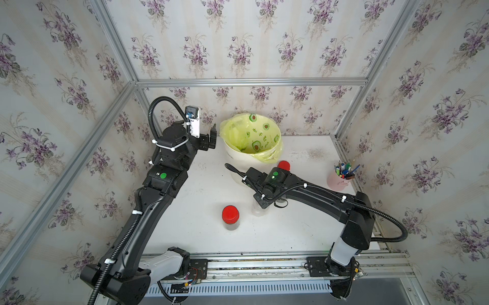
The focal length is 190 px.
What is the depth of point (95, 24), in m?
0.72
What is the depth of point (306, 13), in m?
0.79
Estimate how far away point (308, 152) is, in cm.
116.0
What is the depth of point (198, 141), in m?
0.56
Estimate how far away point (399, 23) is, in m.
0.77
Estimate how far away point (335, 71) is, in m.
0.96
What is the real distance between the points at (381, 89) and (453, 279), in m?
0.79
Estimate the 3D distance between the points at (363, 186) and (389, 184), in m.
0.18
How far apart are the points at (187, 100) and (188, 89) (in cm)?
6.9
